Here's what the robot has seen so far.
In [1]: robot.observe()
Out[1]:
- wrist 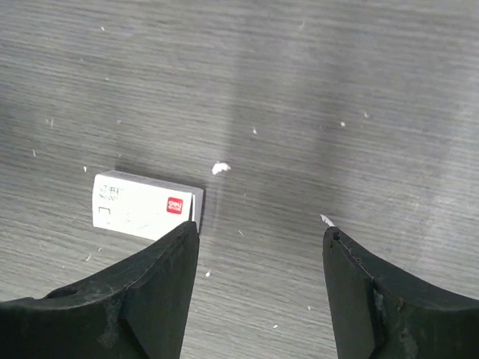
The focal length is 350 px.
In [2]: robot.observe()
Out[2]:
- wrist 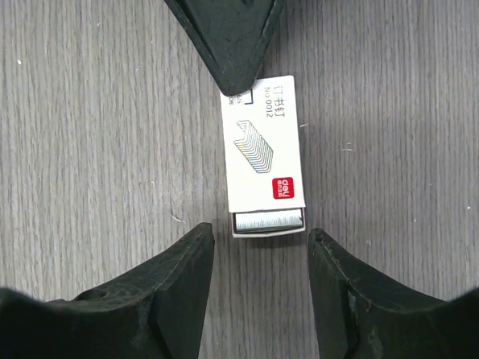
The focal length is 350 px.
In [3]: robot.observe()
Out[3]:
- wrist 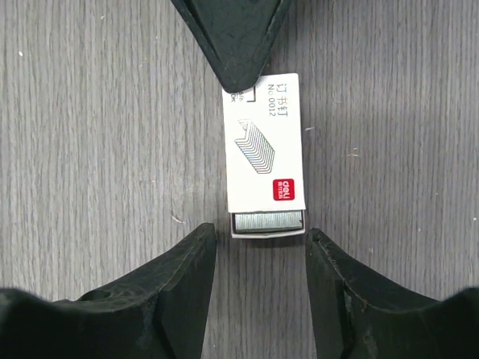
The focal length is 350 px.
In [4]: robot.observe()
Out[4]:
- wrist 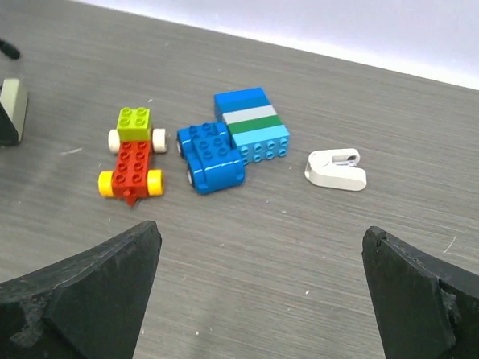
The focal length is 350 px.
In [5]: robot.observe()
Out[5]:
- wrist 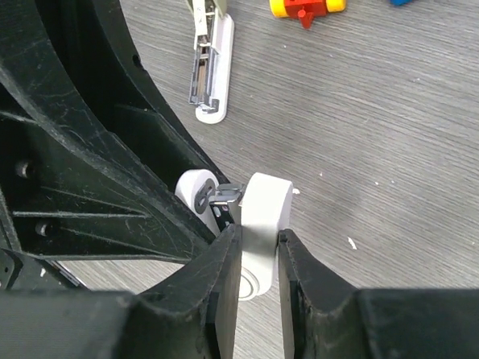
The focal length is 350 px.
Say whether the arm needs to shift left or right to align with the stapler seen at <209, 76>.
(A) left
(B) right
A
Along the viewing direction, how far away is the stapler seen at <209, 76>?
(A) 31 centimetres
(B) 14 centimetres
A
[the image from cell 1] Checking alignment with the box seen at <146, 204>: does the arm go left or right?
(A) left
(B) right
A
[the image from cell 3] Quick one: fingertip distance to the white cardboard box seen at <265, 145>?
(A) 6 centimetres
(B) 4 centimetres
B
